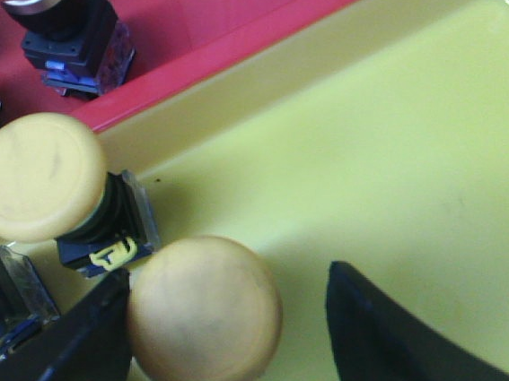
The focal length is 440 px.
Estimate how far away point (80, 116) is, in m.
0.180
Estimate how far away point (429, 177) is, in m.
0.191
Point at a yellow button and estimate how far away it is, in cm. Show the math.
Position in the image: (39, 171)
Edge pixels: (18, 118), (57, 236)
Apparent size = sqrt((57 - 18)**2 + (236 - 118)**2) = 124 px
Actual size ~ 3.7 cm
Depth = focal length * actual size / apparent size = 440 * 3.7 / 124 = 13.1 cm
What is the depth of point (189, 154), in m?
0.205
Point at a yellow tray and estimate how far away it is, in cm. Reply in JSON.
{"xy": [356, 143], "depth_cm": 19.9}
